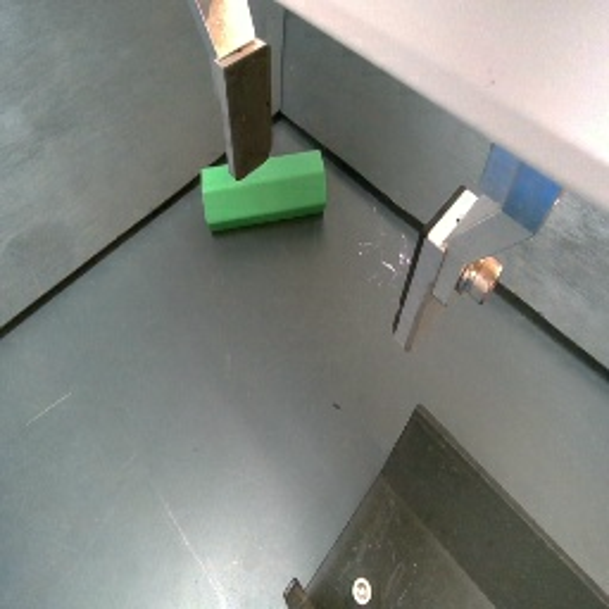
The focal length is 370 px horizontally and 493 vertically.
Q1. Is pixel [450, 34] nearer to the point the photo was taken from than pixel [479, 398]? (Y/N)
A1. Y

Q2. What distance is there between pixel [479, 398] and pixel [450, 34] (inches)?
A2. 8.9 inches

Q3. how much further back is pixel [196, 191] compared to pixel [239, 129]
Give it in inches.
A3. 7.9 inches

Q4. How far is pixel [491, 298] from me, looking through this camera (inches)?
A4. 11.3 inches

